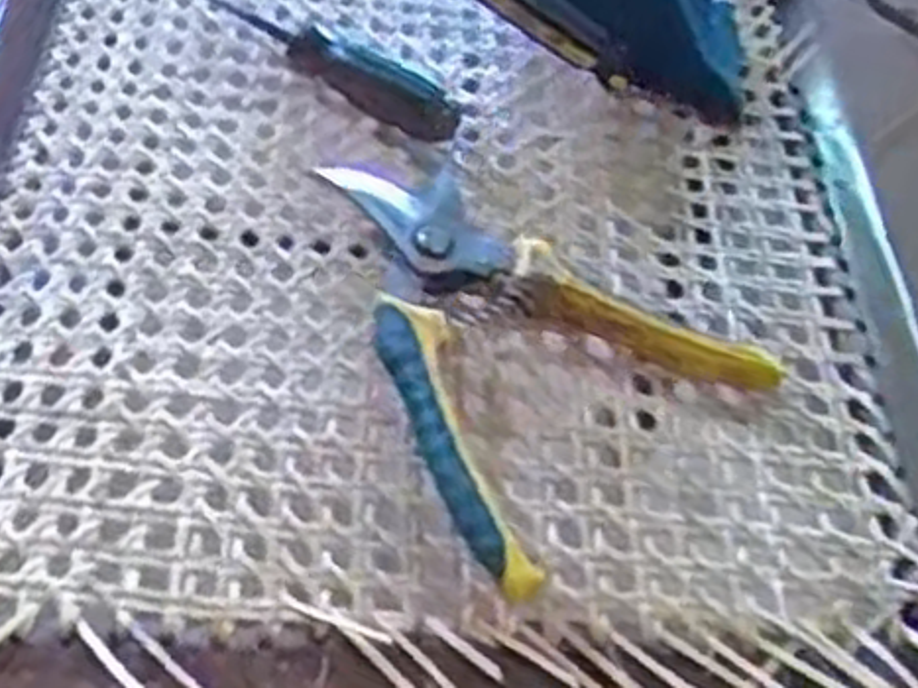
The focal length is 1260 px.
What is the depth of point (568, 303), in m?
0.46
